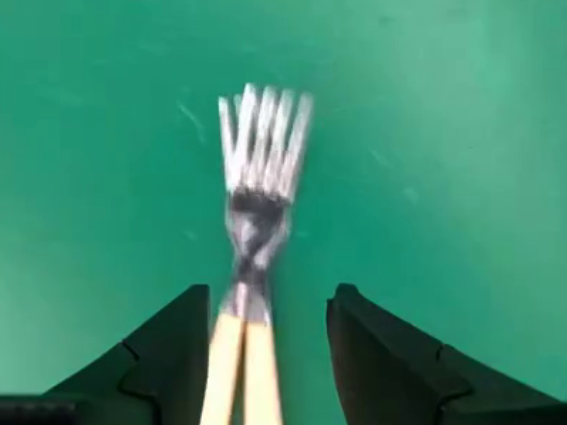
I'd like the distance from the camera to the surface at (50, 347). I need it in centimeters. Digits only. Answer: 20.6
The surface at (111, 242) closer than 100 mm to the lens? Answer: no
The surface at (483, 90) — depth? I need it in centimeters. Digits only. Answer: 17.7
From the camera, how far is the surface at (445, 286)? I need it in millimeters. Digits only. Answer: 184
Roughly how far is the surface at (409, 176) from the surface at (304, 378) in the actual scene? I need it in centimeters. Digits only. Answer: 9.2
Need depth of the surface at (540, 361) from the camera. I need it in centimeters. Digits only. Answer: 18.3
